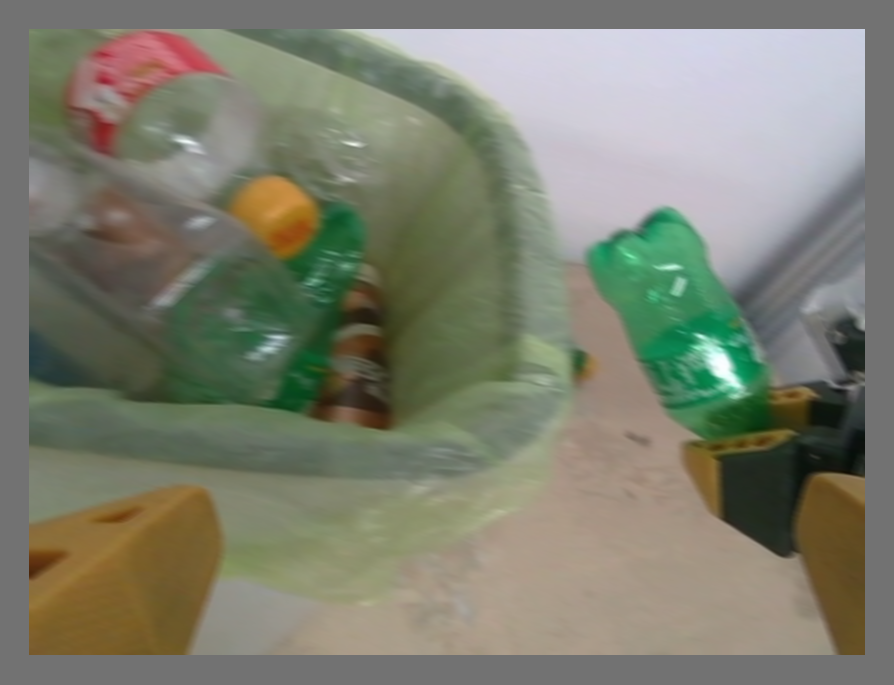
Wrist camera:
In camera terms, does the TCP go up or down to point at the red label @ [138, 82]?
Up.
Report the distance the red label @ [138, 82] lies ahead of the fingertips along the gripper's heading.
15.0 cm.
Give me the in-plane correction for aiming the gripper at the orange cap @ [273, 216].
Left 8.2 cm; up 0.5 cm.
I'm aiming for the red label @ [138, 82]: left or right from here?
Left.
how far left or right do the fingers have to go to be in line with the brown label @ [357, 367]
Left 7.5 cm.
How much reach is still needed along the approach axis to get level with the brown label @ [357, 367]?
18.7 cm.
